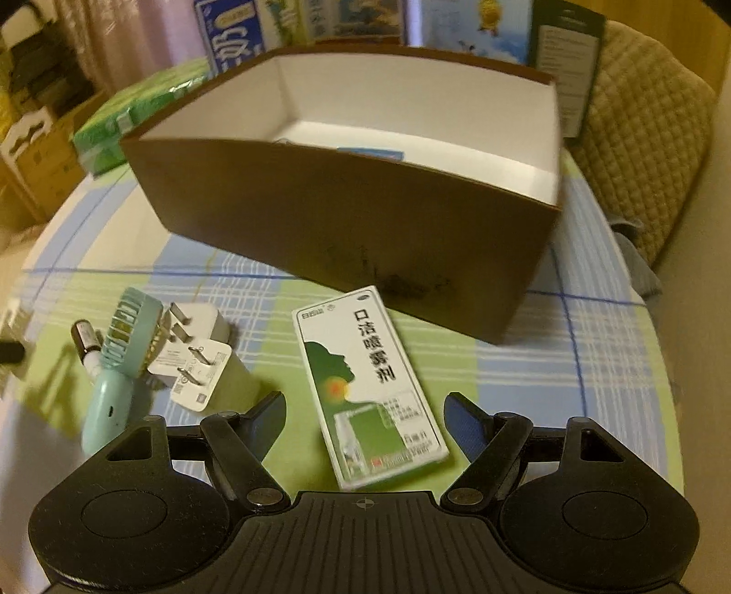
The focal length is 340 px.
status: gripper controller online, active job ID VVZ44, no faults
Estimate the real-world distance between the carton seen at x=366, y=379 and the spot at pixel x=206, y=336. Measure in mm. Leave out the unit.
110
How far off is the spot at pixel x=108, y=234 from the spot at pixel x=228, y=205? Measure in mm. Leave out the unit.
248
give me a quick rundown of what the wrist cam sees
A table with a checked blue, green and white cloth holds a large open brown box with a white inside, and a small white and green box with Chinese text lies in front of it. To the left are white plug adapters, a teal brush-like item and a small dark tube. The black gripper is at the bottom edge, and more boxes and a quilted tan chair back are in the background.
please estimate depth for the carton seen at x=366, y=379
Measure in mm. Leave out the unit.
180
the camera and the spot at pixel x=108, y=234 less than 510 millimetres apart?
Yes
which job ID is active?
VVZ44
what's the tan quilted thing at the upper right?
A chair back, or its padded cover
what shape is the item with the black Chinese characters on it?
It's a flat, elongated rectangular box.
